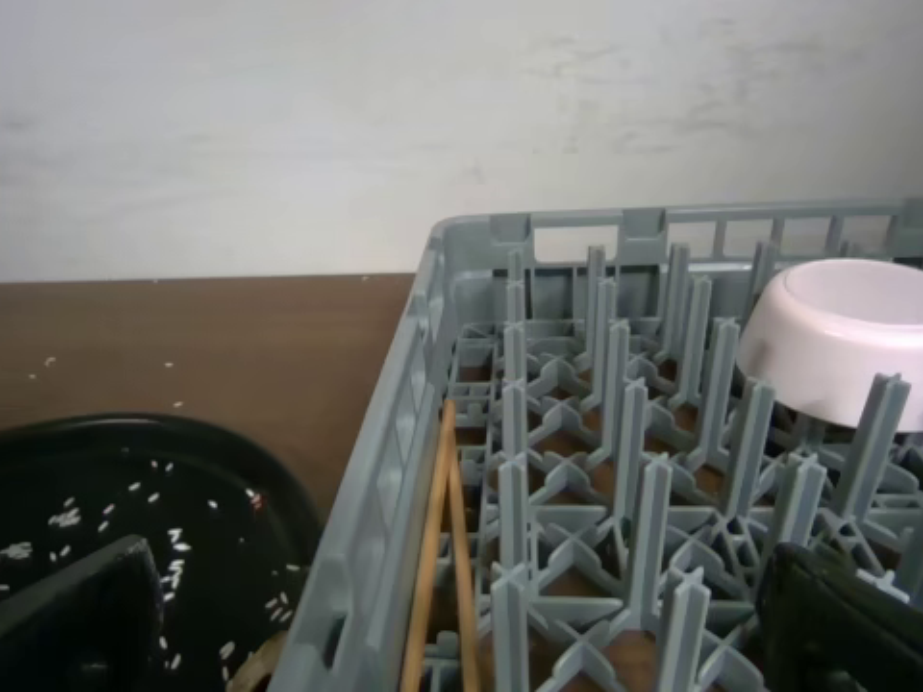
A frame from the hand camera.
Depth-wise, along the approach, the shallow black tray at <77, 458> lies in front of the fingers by 263 millimetres.
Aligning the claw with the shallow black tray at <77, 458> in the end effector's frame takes 245 millimetres to the left and 165 millimetres down.
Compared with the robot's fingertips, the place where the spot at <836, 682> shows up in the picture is lower.
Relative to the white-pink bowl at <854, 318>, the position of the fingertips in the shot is lower.
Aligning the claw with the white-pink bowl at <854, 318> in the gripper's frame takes 195 millimetres to the right and 42 millimetres down.
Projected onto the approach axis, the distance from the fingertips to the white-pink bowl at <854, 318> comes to 209 millimetres.
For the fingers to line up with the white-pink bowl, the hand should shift 195 millimetres to the right.
